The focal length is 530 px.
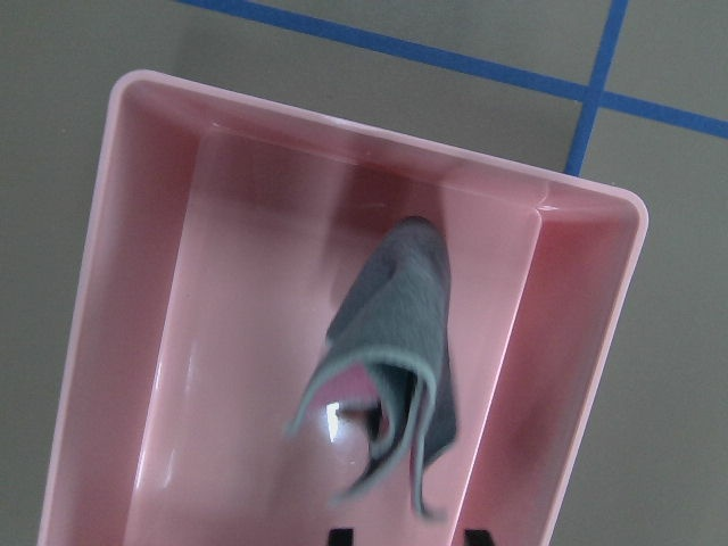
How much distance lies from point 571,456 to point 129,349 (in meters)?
0.24

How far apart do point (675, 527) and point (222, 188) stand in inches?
15.69

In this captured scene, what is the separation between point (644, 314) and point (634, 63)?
0.16 metres

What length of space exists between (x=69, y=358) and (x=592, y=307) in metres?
0.25

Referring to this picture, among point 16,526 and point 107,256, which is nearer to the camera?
point 107,256

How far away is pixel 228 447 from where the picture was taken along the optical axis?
14.06 inches

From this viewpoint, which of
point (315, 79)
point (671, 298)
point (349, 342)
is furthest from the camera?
point (671, 298)

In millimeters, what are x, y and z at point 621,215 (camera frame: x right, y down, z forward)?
(123, -27, 252)

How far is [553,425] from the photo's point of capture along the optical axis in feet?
0.91

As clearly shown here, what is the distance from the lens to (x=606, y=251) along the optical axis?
0.27 m

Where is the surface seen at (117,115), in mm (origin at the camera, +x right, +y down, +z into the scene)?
(-108, -68, 228)

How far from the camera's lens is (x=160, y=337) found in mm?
342

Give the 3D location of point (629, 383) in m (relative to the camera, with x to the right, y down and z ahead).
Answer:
(0.183, 0.078, 0.364)

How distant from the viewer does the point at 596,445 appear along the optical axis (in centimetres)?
37.0

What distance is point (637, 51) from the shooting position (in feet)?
1.08

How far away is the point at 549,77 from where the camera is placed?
332 mm

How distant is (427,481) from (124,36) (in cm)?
35.0

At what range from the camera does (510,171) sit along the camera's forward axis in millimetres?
241

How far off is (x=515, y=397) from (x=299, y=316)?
14.7 cm

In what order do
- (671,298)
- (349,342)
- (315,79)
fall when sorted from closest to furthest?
(349,342) < (315,79) < (671,298)

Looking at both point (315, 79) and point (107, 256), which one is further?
point (315, 79)

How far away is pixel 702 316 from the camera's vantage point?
359 mm

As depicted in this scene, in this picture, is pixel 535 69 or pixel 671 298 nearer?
pixel 535 69
